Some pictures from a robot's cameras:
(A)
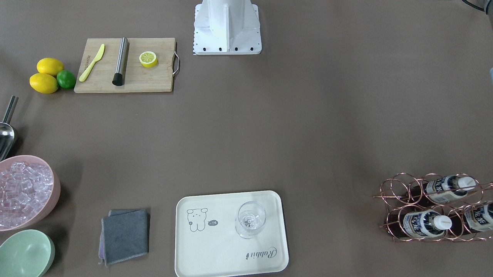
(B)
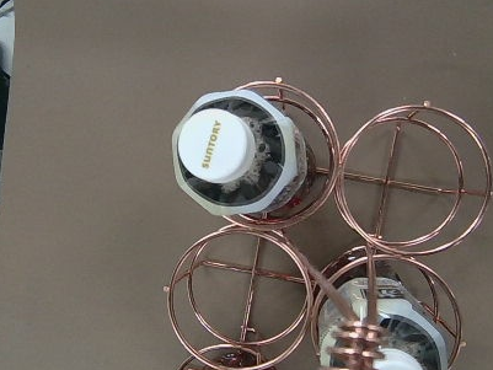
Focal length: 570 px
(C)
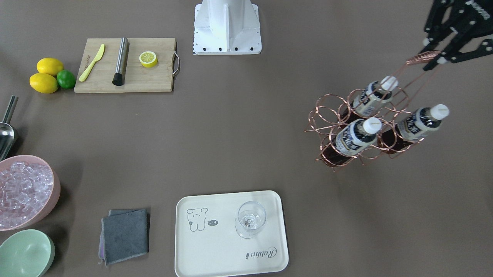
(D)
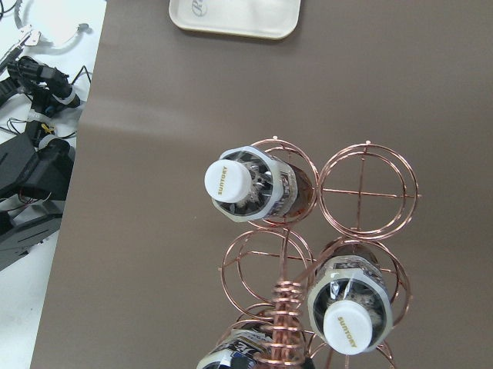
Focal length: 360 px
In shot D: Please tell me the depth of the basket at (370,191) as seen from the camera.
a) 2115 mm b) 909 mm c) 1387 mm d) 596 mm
d)
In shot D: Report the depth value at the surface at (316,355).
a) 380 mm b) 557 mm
b)
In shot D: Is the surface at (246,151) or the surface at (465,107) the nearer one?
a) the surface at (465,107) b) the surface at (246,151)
b)
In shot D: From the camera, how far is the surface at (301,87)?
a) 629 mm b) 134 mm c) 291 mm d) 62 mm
a)
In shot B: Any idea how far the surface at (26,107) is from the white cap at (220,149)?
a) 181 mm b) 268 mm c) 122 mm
b)
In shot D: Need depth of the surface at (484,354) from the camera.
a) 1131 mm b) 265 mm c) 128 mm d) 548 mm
d)
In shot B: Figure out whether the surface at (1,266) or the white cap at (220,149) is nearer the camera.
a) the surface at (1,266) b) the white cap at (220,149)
b)
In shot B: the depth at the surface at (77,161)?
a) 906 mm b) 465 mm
b)
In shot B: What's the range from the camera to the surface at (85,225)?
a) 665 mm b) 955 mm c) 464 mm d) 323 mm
c)
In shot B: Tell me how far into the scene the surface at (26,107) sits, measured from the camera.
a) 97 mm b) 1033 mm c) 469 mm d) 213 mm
c)
